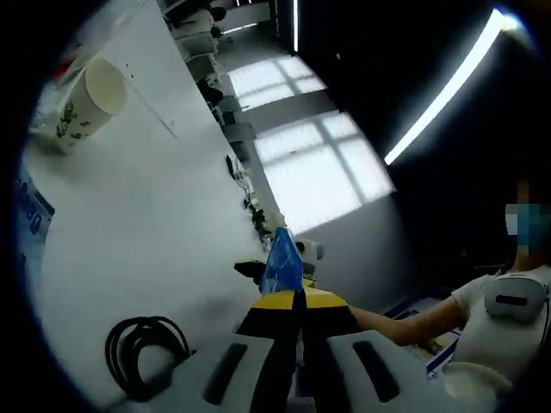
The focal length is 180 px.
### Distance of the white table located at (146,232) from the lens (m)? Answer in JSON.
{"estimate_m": 0.192}

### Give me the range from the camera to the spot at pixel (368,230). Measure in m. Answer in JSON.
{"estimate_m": 2.546}

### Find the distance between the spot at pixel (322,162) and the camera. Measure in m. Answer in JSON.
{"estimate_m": 2.687}

